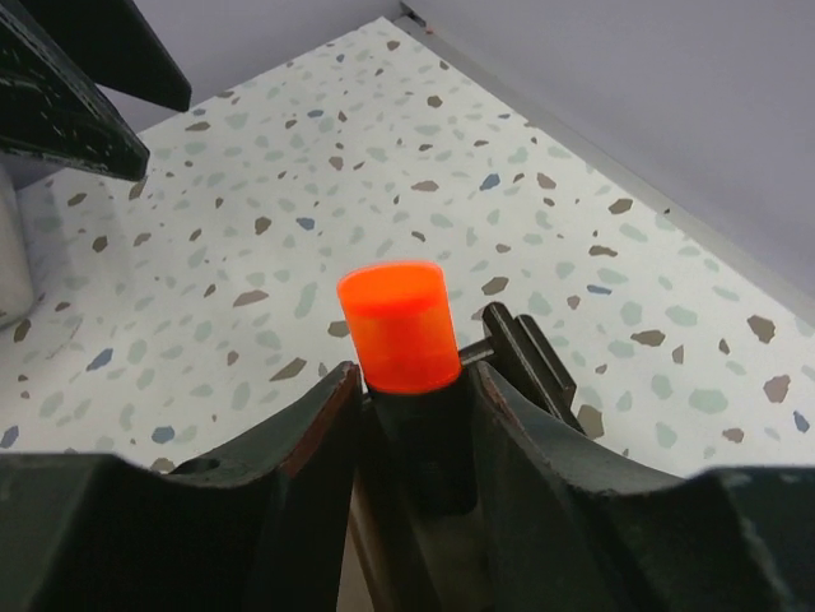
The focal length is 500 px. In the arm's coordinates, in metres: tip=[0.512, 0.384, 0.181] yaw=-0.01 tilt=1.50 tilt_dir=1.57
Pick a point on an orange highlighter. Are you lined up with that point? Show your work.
Orange highlighter: at (399, 325)
Spot straight below the gripper: (412, 373)
Error right in the image ≈ 0.000 m
Error up in the image ≈ -0.001 m
Image right, in the arm's axes = (cos(yaw), sin(yaw)) = (cos(-0.01), sin(-0.01)) = (1.000, -0.010)
Image up, in the arm's axes = (-sin(yaw), cos(yaw)) = (0.010, 1.000)
Move = error right * image right + error up * image up = 0.000 * (1.000, -0.010) + (-0.001) * (0.010, 1.000) = (0.000, -0.001) m
Target = tip + move = (0.512, 0.384) + (0.000, -0.001) = (0.512, 0.383) m
Distance to move = sqrt(0.000^2 + (-0.001)^2) = 0.001 m
Lined up (within 0.02 m)? 0.001 < 0.02, so yes
